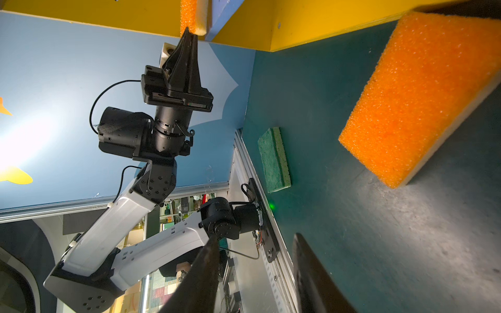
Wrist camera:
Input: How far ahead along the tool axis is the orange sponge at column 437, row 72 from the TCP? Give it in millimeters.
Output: 64
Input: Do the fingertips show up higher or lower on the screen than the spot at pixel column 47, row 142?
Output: lower
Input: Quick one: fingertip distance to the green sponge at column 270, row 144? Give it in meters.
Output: 0.273
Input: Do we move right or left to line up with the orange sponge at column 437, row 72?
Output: right
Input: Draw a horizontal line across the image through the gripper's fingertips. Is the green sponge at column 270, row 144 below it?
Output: no
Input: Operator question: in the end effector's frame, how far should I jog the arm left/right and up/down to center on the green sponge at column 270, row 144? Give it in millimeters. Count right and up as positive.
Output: (41, -76)
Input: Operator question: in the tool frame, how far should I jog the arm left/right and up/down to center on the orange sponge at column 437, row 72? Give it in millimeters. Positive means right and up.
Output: (128, 74)
